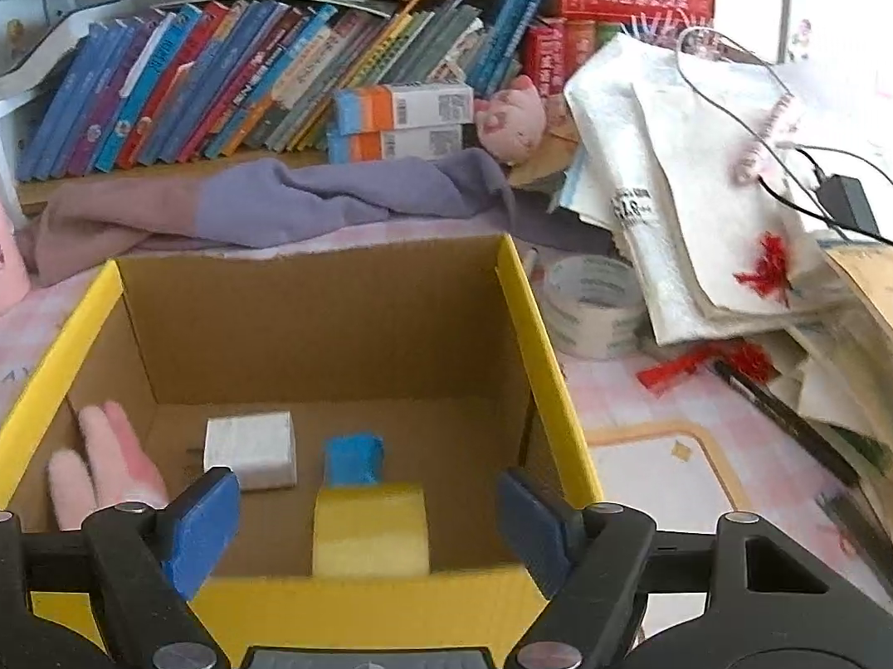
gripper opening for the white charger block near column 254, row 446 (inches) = 2.0
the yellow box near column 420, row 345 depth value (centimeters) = 37.3
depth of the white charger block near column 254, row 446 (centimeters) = 33.9
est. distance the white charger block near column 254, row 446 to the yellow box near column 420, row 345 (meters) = 0.115
